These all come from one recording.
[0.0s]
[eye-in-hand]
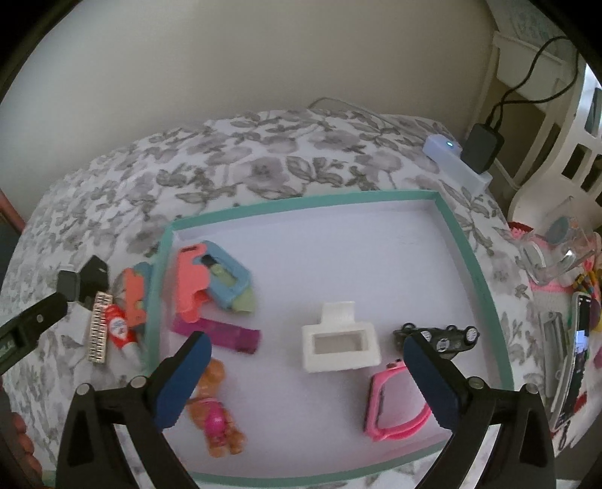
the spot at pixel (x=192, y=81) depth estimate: 32.5 cm.
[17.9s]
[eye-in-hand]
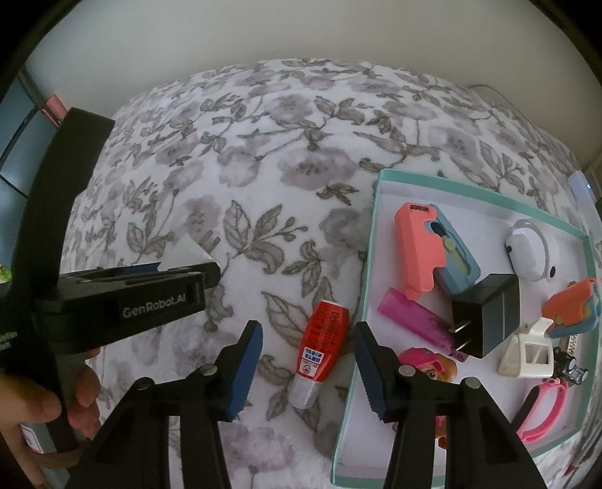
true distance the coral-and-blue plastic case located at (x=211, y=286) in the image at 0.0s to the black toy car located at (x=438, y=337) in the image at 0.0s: 18.1 cm.
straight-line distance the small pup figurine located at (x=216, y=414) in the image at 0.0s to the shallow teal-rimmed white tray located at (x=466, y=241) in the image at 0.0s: 25.6 cm.
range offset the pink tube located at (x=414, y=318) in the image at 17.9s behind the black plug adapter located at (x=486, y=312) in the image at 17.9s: 4.1 cm.
